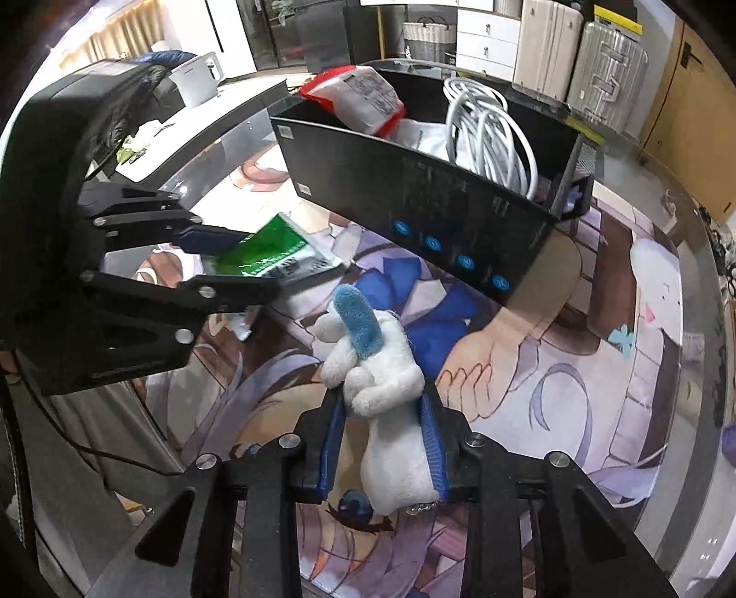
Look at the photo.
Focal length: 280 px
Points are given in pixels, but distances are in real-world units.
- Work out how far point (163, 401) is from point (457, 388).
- Approximately 18.3 centimeters
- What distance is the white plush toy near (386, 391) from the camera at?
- Approximately 10.4 centimeters
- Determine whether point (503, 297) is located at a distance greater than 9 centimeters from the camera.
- Yes
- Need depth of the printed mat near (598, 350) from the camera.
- Approximately 13.7 centimeters
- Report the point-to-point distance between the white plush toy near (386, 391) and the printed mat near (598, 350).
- Approximately 13.7 centimeters
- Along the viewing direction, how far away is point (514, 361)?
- Approximately 14.0 centimeters
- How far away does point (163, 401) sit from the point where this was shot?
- Approximately 13.9 centimeters
